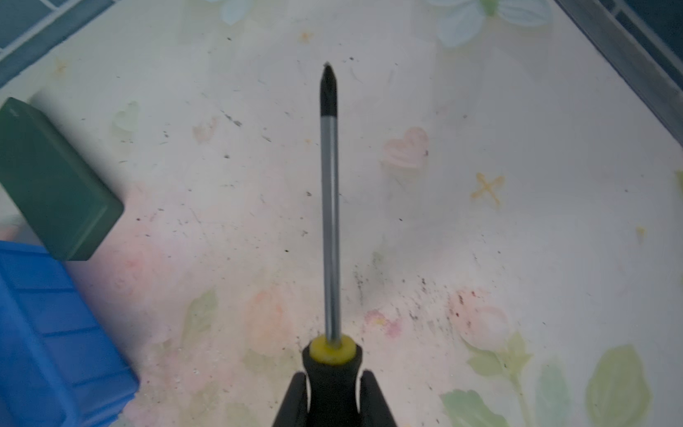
pixel <255, 93> depth value: 27.4 centimetres
distance camera to pixel <177, 408>: 22.4 centimetres
pixel <221, 227> or pixel <372, 413> in front: pixel <372, 413>
pixel <255, 93> ↔ pixel <177, 408> distance: 27.4 centimetres
pixel <369, 17> distance to camera: 26.6 centimetres
depth to pixel <404, 364>: 20.1 centimetres
pixel <417, 190> distance to camera: 22.5 centimetres
pixel <404, 364> → pixel <417, 190> length: 12.2 centimetres
